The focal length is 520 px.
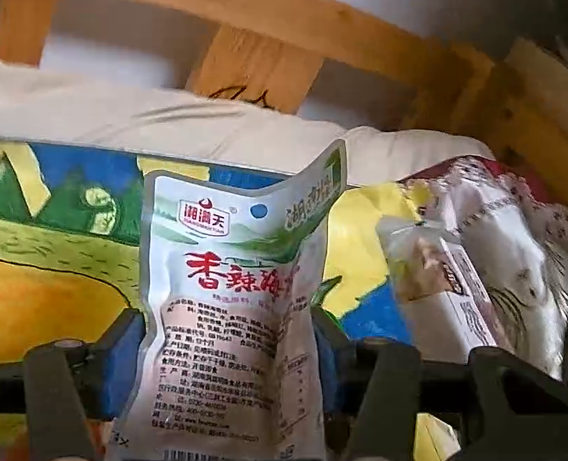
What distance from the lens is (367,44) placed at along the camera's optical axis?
19.91 inches

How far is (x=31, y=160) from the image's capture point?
1.057 feet

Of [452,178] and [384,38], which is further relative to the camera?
[384,38]

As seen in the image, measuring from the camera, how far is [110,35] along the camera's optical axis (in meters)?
0.419

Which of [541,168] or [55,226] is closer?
[55,226]

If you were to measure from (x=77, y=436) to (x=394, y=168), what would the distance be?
43.1cm

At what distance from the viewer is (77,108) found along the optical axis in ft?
1.186

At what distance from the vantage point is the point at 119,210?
34.6 cm

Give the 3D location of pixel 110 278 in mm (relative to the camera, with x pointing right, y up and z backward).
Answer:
(-109, -31, -314)

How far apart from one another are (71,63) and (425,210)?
1.129 feet

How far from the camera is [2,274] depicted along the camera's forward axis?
28.2 centimetres

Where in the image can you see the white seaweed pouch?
[229, 310]

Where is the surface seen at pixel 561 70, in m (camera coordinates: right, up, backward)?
(0.346, 0.188, -0.548)

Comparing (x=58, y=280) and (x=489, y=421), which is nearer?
(x=489, y=421)

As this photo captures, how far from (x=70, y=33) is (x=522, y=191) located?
459mm

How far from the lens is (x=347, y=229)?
422 mm

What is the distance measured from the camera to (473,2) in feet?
1.940

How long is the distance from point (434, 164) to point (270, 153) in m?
0.171
